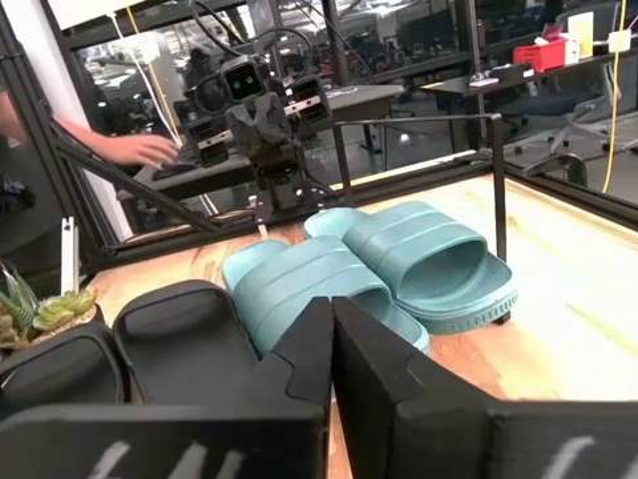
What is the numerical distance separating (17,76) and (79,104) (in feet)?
11.239

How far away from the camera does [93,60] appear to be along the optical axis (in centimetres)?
355.6

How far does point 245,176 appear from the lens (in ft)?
3.687

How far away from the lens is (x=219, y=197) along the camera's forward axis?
106.2 cm

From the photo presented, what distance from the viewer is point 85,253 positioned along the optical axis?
2.424ft

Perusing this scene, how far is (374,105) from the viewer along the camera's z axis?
1155 mm

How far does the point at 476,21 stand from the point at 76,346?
14.497 ft

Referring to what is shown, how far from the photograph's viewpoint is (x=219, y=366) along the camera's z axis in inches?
11.96

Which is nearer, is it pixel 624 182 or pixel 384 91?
pixel 384 91

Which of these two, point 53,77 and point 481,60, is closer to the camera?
point 53,77

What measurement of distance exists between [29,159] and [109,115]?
11.509ft

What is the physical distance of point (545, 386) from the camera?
0.314 metres

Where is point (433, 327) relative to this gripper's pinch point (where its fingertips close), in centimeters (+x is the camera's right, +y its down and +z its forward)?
(7.5, 4.2, 19.0)

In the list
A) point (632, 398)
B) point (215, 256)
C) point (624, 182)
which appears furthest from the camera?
point (624, 182)

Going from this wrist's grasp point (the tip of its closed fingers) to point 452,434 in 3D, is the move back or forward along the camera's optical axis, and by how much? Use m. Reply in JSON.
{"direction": "back", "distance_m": 0.066}

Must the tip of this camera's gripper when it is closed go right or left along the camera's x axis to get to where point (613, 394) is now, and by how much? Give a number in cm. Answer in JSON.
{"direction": "right", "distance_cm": 19.2}

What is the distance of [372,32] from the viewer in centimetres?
389.7

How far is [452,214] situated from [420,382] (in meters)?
0.616

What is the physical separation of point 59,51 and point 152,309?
3943mm

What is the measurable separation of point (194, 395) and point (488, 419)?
0.905 feet

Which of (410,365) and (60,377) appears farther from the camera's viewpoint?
(60,377)

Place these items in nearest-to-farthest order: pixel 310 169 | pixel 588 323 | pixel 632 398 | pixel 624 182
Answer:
pixel 632 398 → pixel 588 323 → pixel 310 169 → pixel 624 182

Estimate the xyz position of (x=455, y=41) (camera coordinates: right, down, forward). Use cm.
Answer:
(123.5, -180.1, 398.9)

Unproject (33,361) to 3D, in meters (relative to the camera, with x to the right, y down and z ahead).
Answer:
(-0.235, 0.100, 0.337)

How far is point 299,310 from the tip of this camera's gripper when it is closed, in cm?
18.9

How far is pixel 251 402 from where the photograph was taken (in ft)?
0.186

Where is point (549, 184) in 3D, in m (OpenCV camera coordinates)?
(0.333, -0.080, 0.641)
